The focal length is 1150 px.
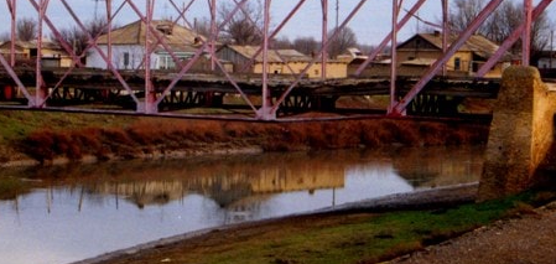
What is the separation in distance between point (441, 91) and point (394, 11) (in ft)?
11.3

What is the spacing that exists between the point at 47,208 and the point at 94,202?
293cm

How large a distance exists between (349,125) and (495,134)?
1667 inches

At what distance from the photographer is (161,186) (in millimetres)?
56749

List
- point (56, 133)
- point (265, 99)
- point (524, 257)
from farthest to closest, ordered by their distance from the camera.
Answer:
point (56, 133)
point (265, 99)
point (524, 257)

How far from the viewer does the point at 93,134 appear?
68547mm

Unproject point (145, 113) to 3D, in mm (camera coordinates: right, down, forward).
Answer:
(-4990, -699, 43008)

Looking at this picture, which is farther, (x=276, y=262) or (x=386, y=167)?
(x=386, y=167)

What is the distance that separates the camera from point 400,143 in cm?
8051

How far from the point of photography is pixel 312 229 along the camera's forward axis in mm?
37072

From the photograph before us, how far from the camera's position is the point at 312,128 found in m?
78.0

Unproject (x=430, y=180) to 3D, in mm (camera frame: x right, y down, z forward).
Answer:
(7865, 2497, 60065)

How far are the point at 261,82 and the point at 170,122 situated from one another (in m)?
32.7

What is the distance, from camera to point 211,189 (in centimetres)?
5610

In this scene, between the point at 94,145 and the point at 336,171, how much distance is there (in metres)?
14.3

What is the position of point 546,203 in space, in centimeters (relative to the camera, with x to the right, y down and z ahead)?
(703, 188, 3064)

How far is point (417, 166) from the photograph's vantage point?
2646 inches

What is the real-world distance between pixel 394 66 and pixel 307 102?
682 centimetres

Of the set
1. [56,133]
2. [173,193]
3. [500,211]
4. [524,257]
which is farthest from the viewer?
[56,133]

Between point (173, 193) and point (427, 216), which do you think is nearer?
point (427, 216)

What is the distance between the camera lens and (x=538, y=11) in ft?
132

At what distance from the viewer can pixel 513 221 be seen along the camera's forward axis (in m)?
28.2

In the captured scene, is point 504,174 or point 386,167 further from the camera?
point 386,167
